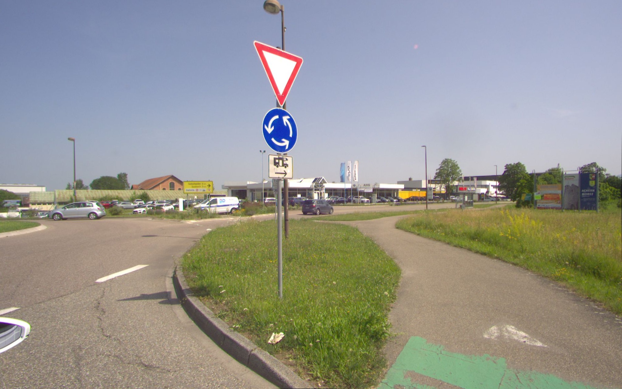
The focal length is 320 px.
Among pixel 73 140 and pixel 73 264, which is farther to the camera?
pixel 73 140

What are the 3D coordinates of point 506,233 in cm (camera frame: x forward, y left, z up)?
(1056, -647, -106)

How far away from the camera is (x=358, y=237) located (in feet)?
39.1

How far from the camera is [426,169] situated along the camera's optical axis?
136ft

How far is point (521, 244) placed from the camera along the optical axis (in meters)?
9.13

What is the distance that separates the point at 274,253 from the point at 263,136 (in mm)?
4318

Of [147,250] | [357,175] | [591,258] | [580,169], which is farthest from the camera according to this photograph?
[357,175]

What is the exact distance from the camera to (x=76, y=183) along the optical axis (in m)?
32.3

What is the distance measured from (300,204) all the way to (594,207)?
32712 millimetres

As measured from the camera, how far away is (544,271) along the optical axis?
6.55 metres

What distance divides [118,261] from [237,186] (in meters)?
72.7

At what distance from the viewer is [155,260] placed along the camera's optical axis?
815 centimetres

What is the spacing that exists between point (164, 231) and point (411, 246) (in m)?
11.3

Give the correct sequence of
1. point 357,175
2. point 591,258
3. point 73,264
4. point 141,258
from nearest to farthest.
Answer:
point 591,258 → point 73,264 → point 141,258 → point 357,175

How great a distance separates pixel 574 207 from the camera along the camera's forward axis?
33188 mm

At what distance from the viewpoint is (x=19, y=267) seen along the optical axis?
271 inches

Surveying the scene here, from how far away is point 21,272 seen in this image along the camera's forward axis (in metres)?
6.40

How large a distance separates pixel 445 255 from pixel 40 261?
33.6 ft

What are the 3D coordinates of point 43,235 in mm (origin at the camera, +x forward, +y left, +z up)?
(12376, 10429, -1315)

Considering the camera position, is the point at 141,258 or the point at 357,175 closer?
the point at 141,258

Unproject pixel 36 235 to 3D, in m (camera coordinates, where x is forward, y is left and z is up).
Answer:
(12.62, 10.89, -1.32)

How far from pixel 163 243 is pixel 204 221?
12.5 meters

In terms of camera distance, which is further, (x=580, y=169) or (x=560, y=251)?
(x=580, y=169)
